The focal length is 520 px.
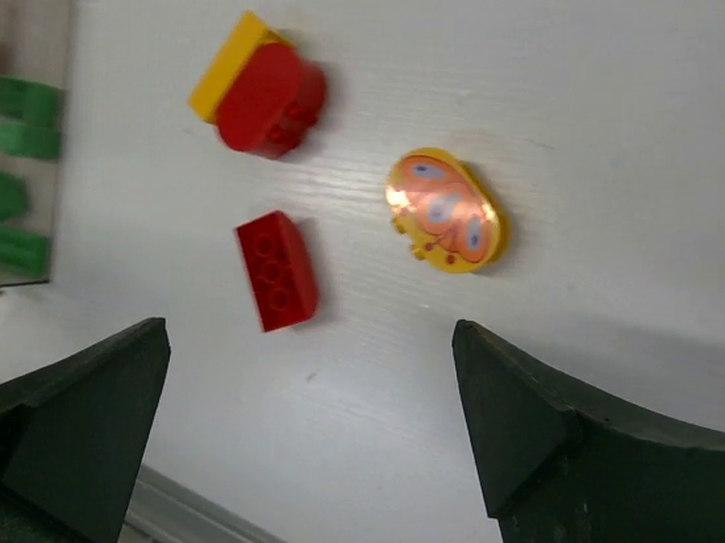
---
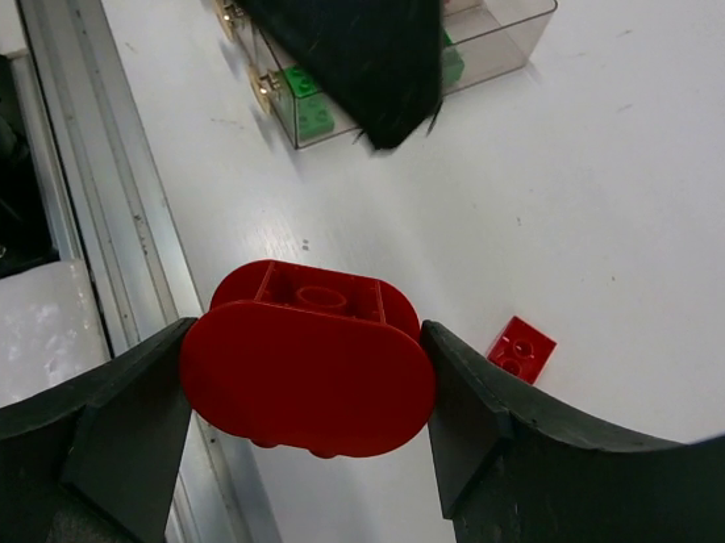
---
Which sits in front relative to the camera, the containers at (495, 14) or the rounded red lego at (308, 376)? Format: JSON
{"answer": "rounded red lego"}
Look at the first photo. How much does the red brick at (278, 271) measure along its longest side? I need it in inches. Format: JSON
{"answer_in": 2.5}
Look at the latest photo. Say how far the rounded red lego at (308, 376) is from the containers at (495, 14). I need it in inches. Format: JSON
{"answer_in": 17.8}
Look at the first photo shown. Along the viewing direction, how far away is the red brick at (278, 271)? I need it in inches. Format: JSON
{"answer_in": 11.6}
